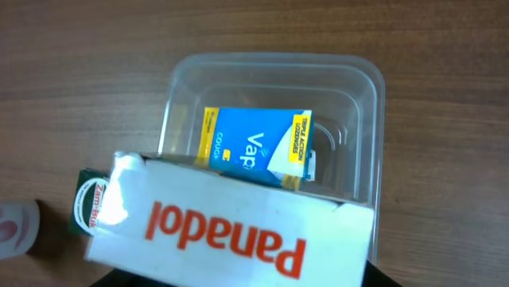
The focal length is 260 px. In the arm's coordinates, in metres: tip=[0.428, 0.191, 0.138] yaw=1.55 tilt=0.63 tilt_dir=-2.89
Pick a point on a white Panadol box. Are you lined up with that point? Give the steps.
White Panadol box: at (231, 227)
Going straight down, the gripper lands at: (251, 237)
Gap right in the picture: about 0.004 m
Gap up in the picture: about 0.009 m
Picture right, in the arm's axes = (cos(yaw), sin(yaw)) = (cos(1.55), sin(1.55)) = (0.021, 1.000)
Picture up, in the arm's axes = (-sin(yaw), cos(yaw)) = (-1.000, 0.021)
Move = gap right * picture right + gap up * picture up = 0.004 * (0.021, 1.000) + 0.009 * (-1.000, 0.021) = (-0.009, 0.004) m
Target = tip + move = (0.428, 0.191) + (-0.009, 0.004) = (0.419, 0.195) m
Length of the move = sqrt((-0.009)^2 + 0.004^2) = 0.010 m
Lined up (within 0.02 m)? 0.010 < 0.02, so yes
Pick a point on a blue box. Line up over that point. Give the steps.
Blue box: at (254, 147)
Going straight down, the gripper lands at: (251, 237)
Gap right in the picture: about -0.013 m
Gap up in the picture: about 0.045 m
Picture right, in the arm's axes = (cos(yaw), sin(yaw)) = (cos(1.55), sin(1.55)) = (0.021, 1.000)
Picture up, in the arm's axes = (-sin(yaw), cos(yaw)) = (-1.000, 0.021)
Move = gap right * picture right + gap up * picture up = -0.013 * (0.021, 1.000) + 0.045 * (-1.000, 0.021) = (-0.045, -0.012) m
Target = tip + move = (0.428, 0.191) + (-0.045, -0.012) = (0.383, 0.179) m
Length of the move = sqrt((-0.045)^2 + (-0.012)^2) = 0.047 m
Lined up to begin with (within 0.02 m)? 0.047 >= 0.02, so no
